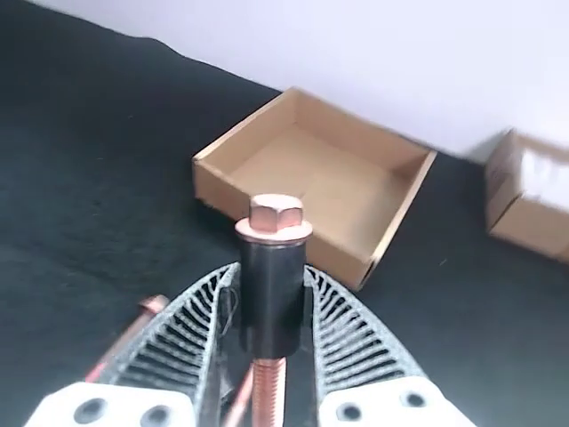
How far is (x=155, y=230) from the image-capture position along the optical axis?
0.313 metres

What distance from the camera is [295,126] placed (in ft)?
1.397

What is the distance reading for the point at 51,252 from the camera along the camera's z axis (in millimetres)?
289

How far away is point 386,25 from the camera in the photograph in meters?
0.390

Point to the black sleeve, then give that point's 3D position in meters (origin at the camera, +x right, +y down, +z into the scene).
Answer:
[271, 298], at (-0.003, 0.026, 0.117)

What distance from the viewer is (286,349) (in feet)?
0.407

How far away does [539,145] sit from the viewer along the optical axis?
1.321ft

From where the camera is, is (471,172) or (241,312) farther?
(471,172)

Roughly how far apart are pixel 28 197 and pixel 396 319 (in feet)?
0.970

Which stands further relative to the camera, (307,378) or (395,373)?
(307,378)

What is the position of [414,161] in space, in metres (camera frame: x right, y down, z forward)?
(0.125, -0.043, 0.378)

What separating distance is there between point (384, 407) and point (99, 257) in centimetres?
26.2

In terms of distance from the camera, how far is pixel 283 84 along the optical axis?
465 mm

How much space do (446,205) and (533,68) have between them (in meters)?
0.145

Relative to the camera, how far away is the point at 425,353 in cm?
27.6

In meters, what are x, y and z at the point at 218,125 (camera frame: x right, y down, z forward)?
(-0.064, -0.083, 0.412)

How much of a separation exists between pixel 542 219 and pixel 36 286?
1.269ft

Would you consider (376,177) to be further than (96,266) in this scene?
Yes
